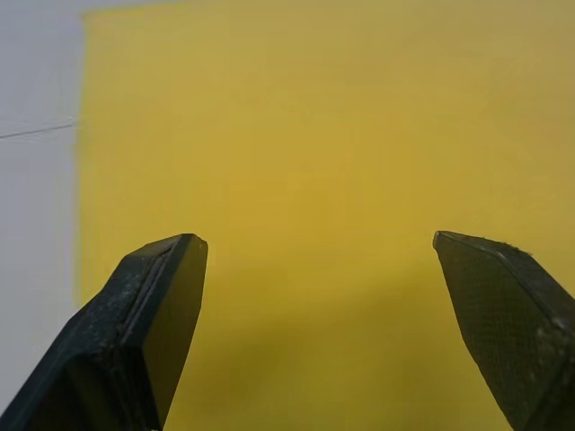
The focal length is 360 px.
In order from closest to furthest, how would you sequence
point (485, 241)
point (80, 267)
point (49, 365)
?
point (49, 365), point (485, 241), point (80, 267)

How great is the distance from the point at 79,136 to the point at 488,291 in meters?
0.200

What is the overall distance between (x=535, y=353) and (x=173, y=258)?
0.070 meters

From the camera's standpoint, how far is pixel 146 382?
5.9 centimetres

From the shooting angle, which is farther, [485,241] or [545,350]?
[485,241]

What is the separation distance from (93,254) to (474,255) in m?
0.138

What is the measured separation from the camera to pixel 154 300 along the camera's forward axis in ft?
0.206

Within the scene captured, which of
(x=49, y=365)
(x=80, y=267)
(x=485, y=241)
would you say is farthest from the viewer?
(x=80, y=267)

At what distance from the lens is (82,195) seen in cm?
16.5

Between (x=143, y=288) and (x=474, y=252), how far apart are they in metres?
0.070

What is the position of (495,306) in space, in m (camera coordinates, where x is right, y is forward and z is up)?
(0.043, 0.072, -0.018)

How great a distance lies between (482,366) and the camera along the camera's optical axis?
3.02 inches

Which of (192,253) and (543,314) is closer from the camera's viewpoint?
(543,314)

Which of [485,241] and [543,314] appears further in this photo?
[485,241]

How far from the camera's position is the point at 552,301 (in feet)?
0.199

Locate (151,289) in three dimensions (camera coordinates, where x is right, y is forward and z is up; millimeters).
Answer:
(-24, 65, -13)

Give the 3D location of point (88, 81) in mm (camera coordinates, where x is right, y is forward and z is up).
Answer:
(-123, 220, 85)

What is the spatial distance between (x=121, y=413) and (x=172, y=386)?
0.042ft

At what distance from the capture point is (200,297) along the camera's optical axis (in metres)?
0.083

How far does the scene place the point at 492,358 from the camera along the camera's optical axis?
0.073 meters

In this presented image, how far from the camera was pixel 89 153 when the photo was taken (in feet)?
0.594

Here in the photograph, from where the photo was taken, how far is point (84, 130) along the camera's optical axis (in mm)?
191
